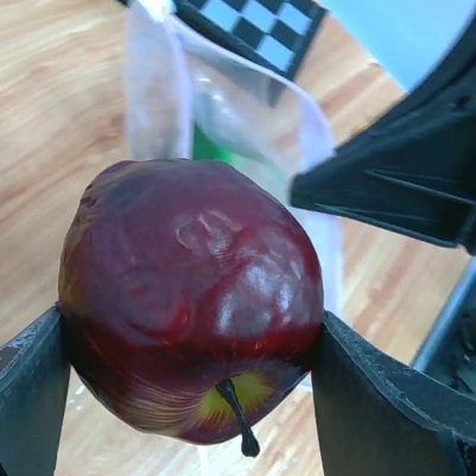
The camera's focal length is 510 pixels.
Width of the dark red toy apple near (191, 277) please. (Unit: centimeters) ~6.7 centimeters
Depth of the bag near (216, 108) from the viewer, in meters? ~0.239 meters
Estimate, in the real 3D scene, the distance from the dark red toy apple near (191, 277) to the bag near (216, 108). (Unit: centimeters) ~14.5 centimeters
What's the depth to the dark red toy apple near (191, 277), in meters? ~0.115 meters
